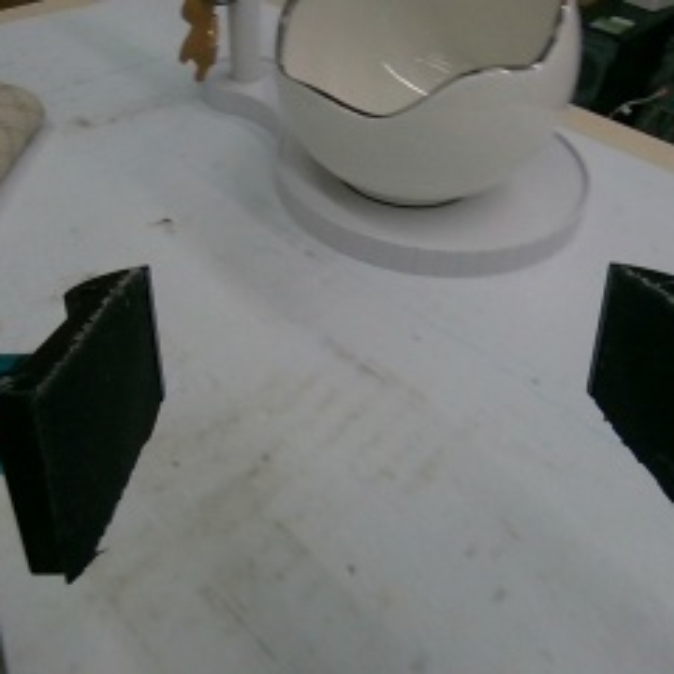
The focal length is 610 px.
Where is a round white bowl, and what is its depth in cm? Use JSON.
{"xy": [467, 116], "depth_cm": 23.3}
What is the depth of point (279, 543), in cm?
18.8
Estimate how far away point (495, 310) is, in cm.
26.6
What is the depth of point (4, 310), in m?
0.256
